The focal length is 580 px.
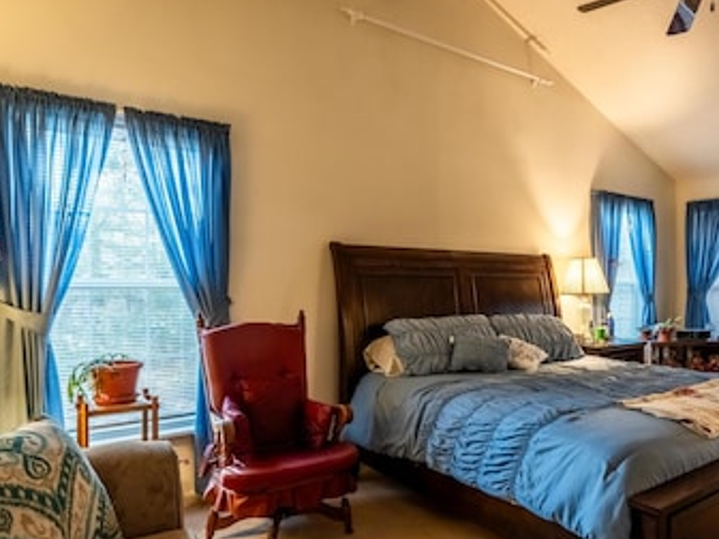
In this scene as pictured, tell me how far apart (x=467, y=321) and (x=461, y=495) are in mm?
1461

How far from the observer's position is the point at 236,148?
389 centimetres

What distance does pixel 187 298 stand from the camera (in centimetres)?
371

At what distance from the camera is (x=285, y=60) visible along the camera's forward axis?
4.04 m

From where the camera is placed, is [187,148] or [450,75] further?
[450,75]

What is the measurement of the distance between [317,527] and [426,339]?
132cm

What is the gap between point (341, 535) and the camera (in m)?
3.10

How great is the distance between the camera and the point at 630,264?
18.8 ft

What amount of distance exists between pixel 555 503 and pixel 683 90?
13.7ft

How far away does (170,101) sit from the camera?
372 cm

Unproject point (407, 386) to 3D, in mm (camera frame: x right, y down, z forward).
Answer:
(315, 709, 3483)

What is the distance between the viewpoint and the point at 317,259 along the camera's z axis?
4134 mm

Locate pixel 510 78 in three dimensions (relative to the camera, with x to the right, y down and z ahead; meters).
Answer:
(1.36, -1.69, 5.00)

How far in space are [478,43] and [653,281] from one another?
314 centimetres

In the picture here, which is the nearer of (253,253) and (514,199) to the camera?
(253,253)

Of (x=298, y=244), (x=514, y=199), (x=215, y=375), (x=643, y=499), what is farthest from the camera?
(x=514, y=199)

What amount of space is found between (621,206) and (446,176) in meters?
2.20

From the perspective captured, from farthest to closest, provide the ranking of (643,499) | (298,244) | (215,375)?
(298,244)
(215,375)
(643,499)

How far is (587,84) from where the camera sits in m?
5.23

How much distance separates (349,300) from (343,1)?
2.10m

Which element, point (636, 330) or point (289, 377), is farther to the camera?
point (636, 330)

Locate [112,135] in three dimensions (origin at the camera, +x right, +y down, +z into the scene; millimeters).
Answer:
(-1298, -729, 3618)

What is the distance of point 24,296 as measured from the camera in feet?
10.9
